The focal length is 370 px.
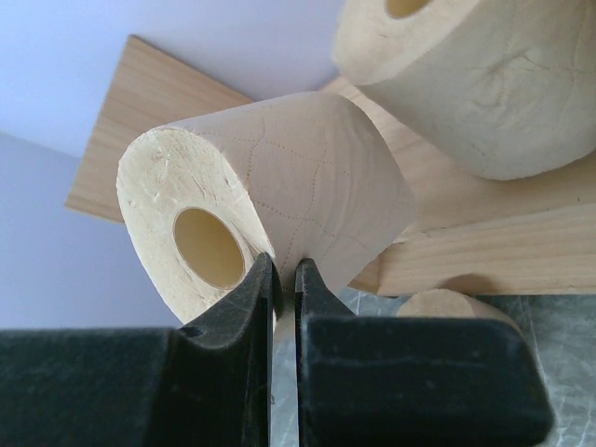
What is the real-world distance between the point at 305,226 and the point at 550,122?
125 mm

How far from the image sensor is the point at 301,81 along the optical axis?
0.43m

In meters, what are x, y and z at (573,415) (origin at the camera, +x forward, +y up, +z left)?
(0.374, -0.201, -0.276)

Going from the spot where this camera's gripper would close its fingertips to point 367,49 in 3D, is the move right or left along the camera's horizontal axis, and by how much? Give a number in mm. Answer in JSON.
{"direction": "right", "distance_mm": 33}

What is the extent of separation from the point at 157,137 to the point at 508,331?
137 millimetres

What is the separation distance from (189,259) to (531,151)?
0.18m

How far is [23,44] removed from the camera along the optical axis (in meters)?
0.43

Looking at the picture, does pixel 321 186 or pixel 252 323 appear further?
pixel 321 186

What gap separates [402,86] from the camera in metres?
0.15

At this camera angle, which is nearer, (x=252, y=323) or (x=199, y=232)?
(x=252, y=323)

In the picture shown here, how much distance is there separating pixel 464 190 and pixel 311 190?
13.7 cm

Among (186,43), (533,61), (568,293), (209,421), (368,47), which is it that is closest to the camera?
(209,421)

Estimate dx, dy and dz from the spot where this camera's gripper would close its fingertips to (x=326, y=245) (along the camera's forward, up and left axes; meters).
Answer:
(0.000, 0.007, -0.012)

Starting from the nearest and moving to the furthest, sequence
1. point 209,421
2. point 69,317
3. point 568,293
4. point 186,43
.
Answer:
point 209,421 → point 568,293 → point 186,43 → point 69,317

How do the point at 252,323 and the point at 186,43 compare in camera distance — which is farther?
the point at 186,43

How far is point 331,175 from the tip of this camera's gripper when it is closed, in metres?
0.04

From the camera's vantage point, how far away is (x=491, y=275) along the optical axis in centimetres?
41.8

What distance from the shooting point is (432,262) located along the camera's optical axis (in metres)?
0.49

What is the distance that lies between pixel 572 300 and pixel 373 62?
0.39 metres

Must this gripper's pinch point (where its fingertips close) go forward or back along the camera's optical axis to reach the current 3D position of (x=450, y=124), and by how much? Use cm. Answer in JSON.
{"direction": "forward", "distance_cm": 2.0}

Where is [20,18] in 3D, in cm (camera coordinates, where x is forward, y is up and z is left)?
(38.9, 21.7, 30.4)

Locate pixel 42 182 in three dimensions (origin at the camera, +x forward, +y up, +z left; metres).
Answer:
(0.674, 0.072, 0.489)

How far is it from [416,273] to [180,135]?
431mm

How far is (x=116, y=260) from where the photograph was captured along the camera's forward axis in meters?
0.72

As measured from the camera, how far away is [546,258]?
0.38 metres

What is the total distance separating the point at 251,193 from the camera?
0.13 metres

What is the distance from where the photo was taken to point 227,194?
13.5cm
